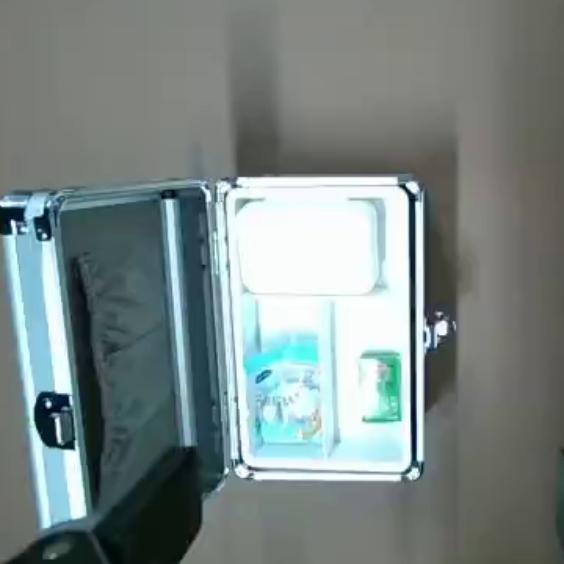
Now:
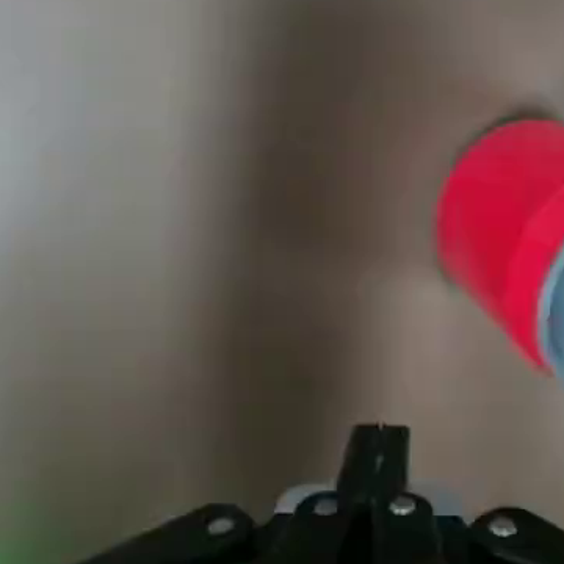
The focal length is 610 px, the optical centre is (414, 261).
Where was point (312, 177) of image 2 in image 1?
out of view
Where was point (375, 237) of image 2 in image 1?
out of view
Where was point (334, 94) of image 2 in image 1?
out of view
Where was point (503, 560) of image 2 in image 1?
on the gripper
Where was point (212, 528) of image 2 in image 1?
on the gripper
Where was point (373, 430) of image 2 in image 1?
on the gripper
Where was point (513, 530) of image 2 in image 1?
on the gripper
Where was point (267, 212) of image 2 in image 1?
out of view
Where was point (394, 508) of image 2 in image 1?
on the gripper
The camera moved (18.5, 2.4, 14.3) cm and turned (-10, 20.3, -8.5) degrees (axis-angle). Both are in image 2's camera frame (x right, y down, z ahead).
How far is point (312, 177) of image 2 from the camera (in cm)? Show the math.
In image 1: out of view, so can't triangulate
Depth ≈ 52.4 cm
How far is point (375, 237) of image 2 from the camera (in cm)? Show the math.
In image 1: out of view, so can't triangulate
Depth ≈ 55.9 cm
